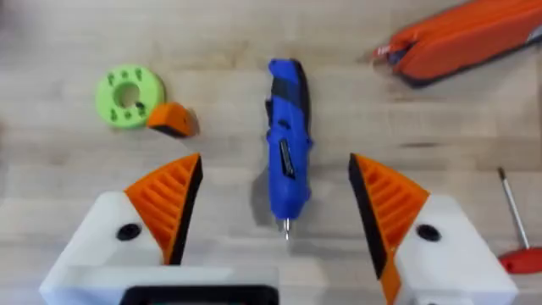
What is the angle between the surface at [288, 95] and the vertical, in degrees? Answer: roughly 86°
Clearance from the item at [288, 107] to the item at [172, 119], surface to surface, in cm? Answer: roughly 9.9 centimetres
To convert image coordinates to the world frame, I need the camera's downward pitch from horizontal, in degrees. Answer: roughly 82°
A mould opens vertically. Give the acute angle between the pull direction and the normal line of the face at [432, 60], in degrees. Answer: roughly 74°
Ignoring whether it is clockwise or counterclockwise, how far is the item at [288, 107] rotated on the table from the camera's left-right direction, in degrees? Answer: roughly 87°
